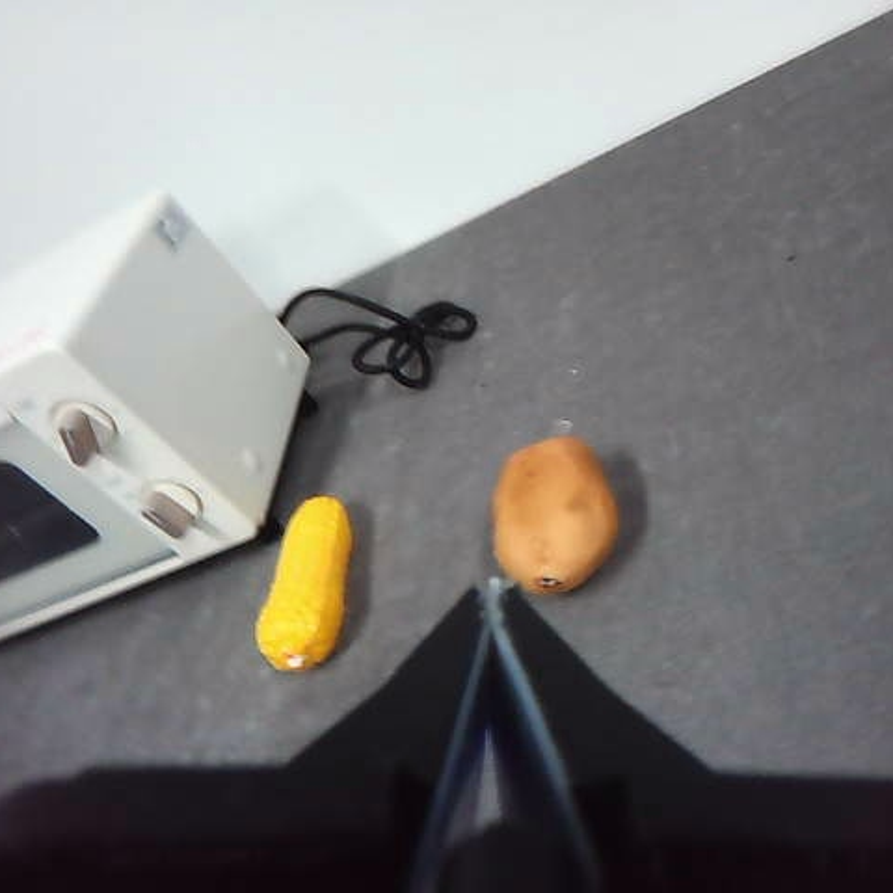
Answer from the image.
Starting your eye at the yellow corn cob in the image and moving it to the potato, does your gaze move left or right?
right
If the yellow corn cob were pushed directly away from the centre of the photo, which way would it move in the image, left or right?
left
